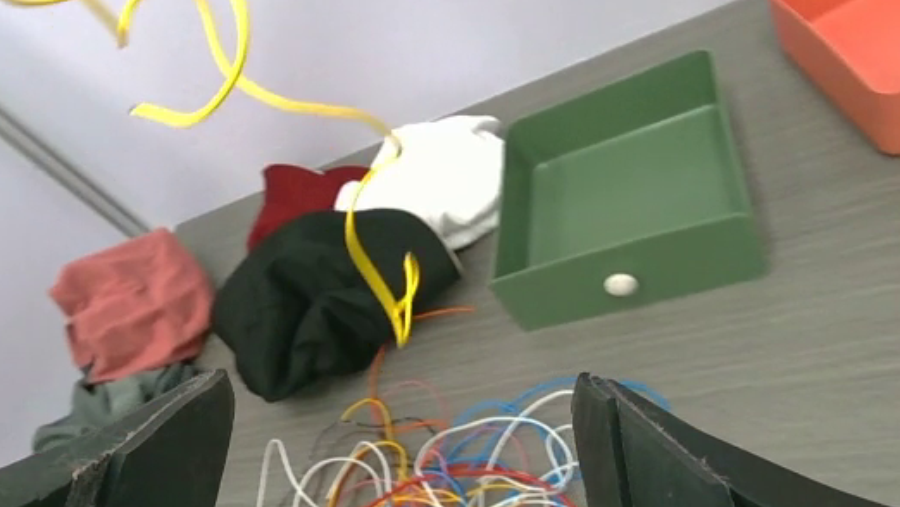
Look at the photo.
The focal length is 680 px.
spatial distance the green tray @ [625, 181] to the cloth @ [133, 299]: 56.0 centimeters
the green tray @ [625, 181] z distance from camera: 57.9 centimeters
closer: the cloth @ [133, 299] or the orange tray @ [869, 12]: the orange tray
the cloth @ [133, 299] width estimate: 17.1 centimeters
